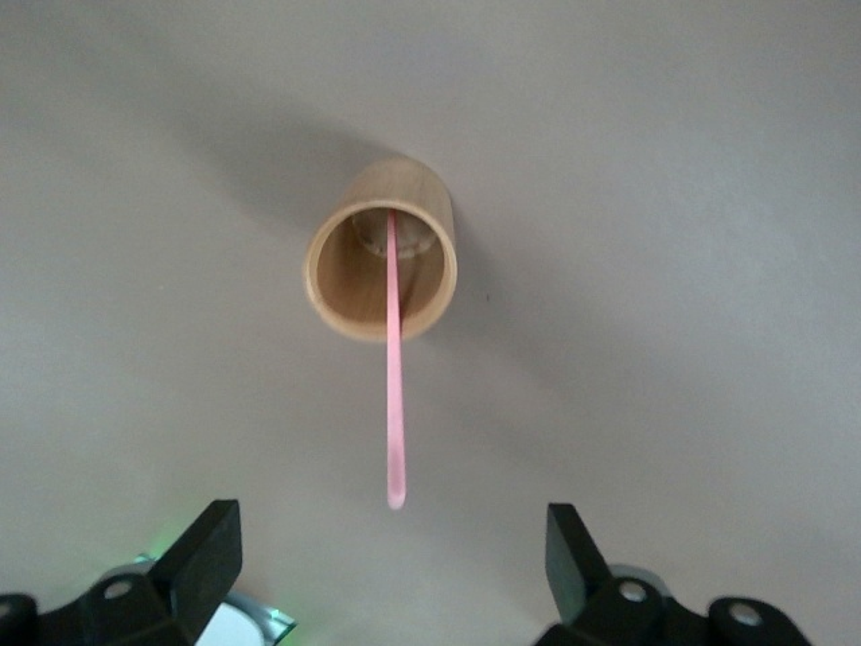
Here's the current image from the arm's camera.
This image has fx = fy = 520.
Relative to where the gripper currently aims, the tan cup lies 44 mm to the left and 82 mm up.
Along the tool axis, the tan cup sits beyond the tool tip by 182 mm.
